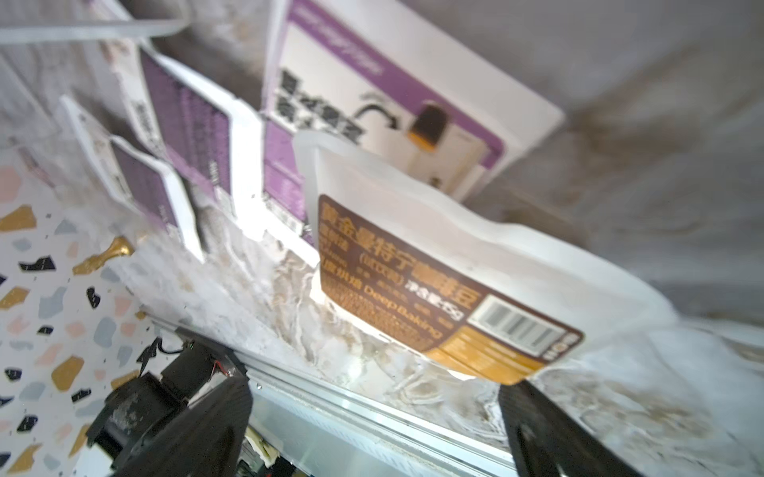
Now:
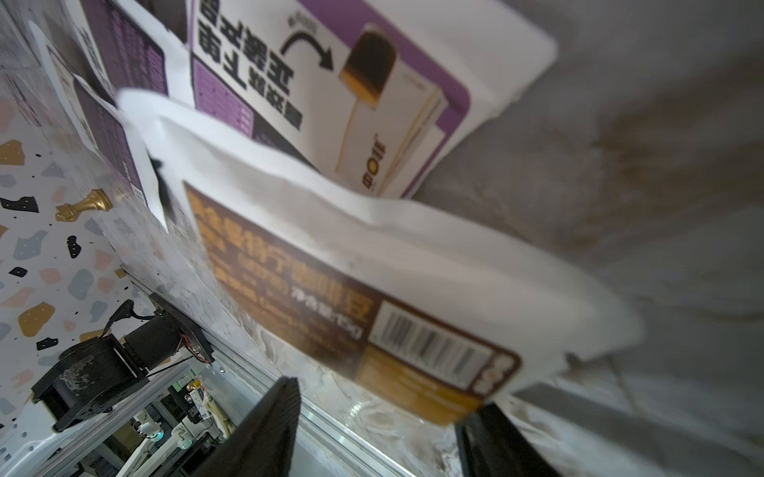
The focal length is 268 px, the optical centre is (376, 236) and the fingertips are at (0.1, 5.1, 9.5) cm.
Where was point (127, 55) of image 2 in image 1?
[191, 120]
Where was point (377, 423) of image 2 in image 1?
[422, 394]
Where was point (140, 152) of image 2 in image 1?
[177, 195]
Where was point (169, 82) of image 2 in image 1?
[232, 138]
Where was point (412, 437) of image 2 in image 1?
[456, 398]
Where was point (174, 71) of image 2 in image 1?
[241, 130]
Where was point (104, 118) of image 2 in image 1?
[142, 170]
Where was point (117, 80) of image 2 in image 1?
[173, 139]
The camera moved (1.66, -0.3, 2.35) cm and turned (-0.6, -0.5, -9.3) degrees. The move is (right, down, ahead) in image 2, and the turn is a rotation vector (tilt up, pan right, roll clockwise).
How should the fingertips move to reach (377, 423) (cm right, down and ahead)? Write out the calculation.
Same point in image 1: (422, 394)
Lens distortion: small
Without the rotation = (422, 394) rotated by (0.6, 0.5, 9.3) degrees = (398, 396)
Disparity in y = 396 - 423 = -27 px
Pixels from centre = 396 - 236 = 160 px
Depth = (focal length * move down - pixels from centre * move ahead) / disparity = (268 * (-0.3) - 160 * 2.35) / (-27) = (-80.4 - 376) / (-27) = -456.4 / (-27) = 16.9 cm
Right of the camera ≈ 0.1 cm
Down from the camera ≈ 11.0 cm
From the fingertips = (right, down, depth) - fingertips = (0.1, 11.0, 16.9) - (0.1, 5.1, 9.5) = (0.0, 5.9, 7.4) cm
Is that point where the fingertips would close? no
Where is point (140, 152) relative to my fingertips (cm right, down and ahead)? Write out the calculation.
Same point in image 1: (177, 195)
Lens distortion: small
Without the rotation = (177, 195) rotated by (0.6, 0.5, 9.3) degrees = (190, 161)
Disparity in x = 190 - 140 = 50 px
Pixels from centre = 190 - 376 = -186 px
Depth = (focal length * move right - pixels from centre * move ahead) / disparity = (268 * 1.66 - (-186) * 2.35) / 50 = (444.88 - (-437.1)) / 50 = 881.98 / 50 = 17.6 cm
Right of the camera ≈ -15.5 cm
Down from the camera ≈ -5.2 cm
From the fingertips = (right, down, depth) - fingertips = (-15.5, -5.2, 17.6) - (0.1, 5.1, 9.5) = (-15.6, -10.3, 8.1) cm
Is that point where the fingertips would close? no
